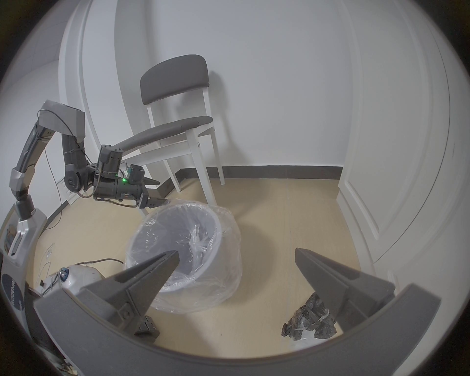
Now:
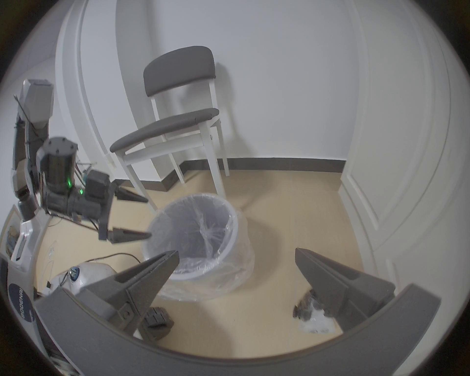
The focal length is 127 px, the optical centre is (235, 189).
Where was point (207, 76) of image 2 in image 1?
[201, 84]
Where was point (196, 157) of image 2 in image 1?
[191, 165]
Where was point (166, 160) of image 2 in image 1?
[161, 167]
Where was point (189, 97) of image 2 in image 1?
[185, 105]
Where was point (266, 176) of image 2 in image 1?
[262, 184]
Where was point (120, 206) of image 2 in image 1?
[114, 211]
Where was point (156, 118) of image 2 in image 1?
[152, 125]
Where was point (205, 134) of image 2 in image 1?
[193, 142]
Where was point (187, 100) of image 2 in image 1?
[183, 108]
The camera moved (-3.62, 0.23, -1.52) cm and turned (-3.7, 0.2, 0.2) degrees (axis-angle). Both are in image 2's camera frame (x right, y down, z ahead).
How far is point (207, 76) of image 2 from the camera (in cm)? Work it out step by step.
In image 1: (201, 84)
Lens distortion: too large to triangulate
Estimated depth: about 47.9 cm
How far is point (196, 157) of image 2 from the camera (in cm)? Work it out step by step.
In image 1: (191, 165)
Lens distortion: small
With the camera's turn undone = (191, 165) rotated by (3.7, -0.2, -0.2) degrees = (190, 157)
Shift in x = 190 - 196 = -6 px, too small to triangulate
Estimated depth: about 93.0 cm
